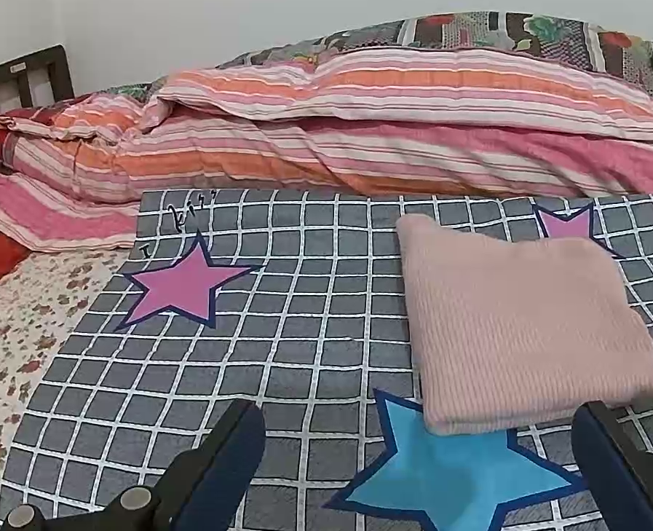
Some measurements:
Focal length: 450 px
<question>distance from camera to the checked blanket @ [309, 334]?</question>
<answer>42.2 centimeters</answer>
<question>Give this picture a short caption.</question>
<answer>Folded pink cloth on starry bedding</answer>
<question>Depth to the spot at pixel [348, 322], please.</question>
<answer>43.5 centimeters</answer>
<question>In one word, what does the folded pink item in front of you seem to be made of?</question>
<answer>Fabric</answer>
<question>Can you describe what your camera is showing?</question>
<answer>A folded pink cloth rests on a grey checked sheet decorated with pink and blue stars, with rumpled striped and patterned bedding behind it and two dark gripper fingers in the foreground.</answer>
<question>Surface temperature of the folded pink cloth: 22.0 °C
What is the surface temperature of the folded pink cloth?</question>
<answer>The folded pink cloth has a surface temperature of 22.0 °C.</answer>
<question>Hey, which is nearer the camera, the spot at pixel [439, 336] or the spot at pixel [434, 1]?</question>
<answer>The spot at pixel [439, 336]</answer>
